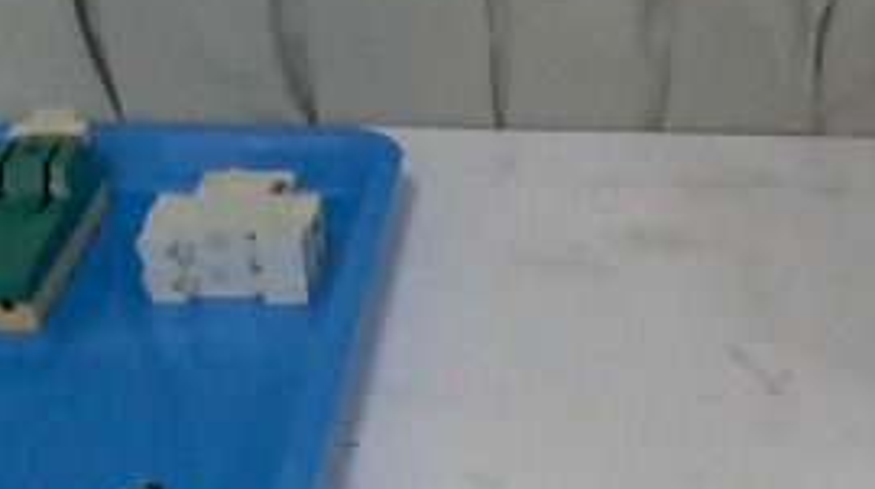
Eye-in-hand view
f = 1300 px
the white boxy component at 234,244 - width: 0.08 meters
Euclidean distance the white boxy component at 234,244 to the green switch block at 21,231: 0.11 meters
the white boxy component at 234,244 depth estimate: 0.59 meters
